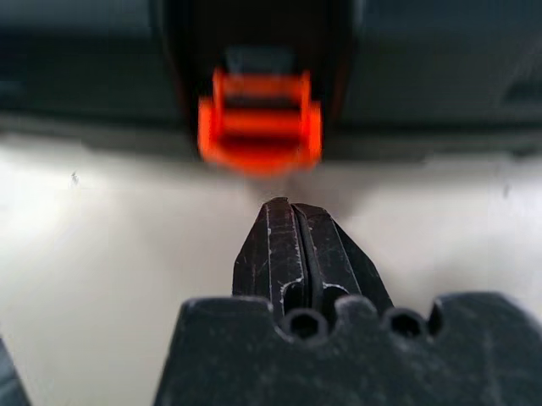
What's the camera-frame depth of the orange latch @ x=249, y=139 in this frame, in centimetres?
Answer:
7.8 centimetres
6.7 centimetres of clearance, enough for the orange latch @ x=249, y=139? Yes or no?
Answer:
yes
